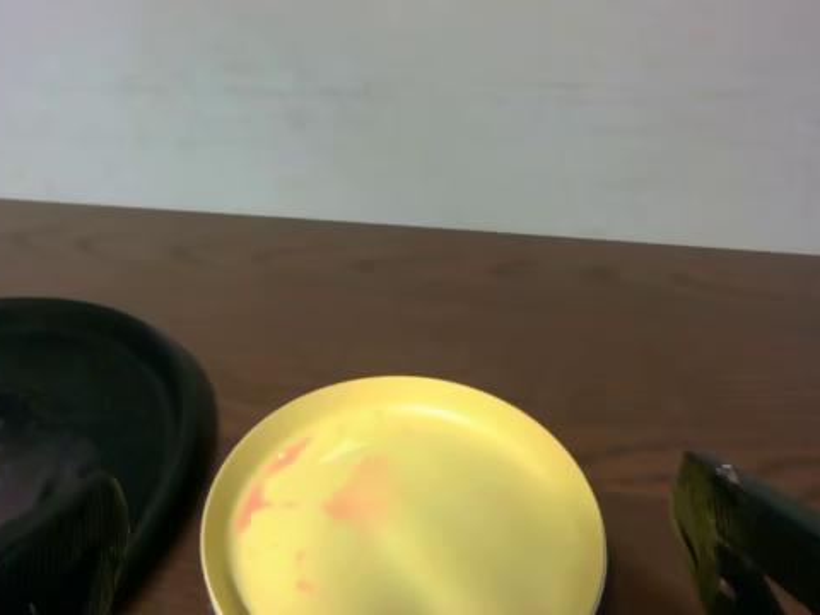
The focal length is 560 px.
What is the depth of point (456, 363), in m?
0.407
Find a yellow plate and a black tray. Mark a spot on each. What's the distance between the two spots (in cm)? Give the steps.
Yellow plate: pixel (400, 504), depth ≈ 28.7 cm
Black tray: pixel (58, 364), depth ≈ 39.7 cm
Offset in the image plane ≈ 25.0 cm
Depth offset = 39.7 - 28.7 = 11.0 cm
Straight-line distance = √(offset in the image plane² + depth offset²) = √(25.0² + 11.0²) = 27.3 cm
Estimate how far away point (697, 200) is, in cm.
56.1
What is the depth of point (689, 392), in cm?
37.9
